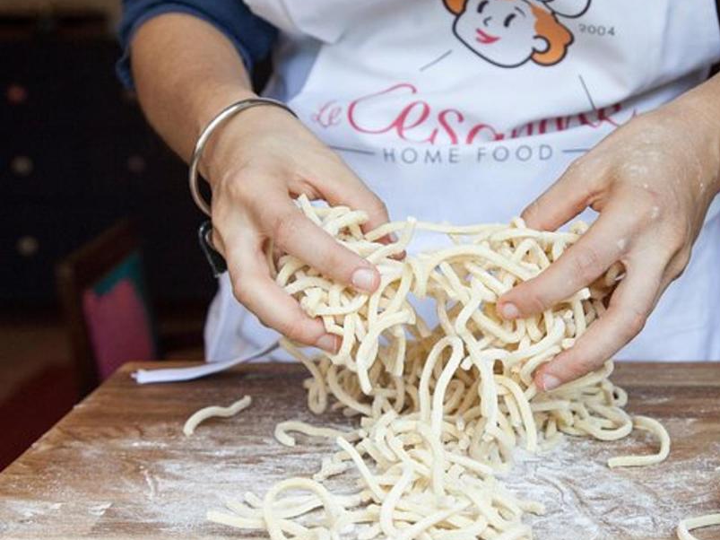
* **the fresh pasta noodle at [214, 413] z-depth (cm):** 151
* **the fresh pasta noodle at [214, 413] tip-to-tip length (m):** 0.06
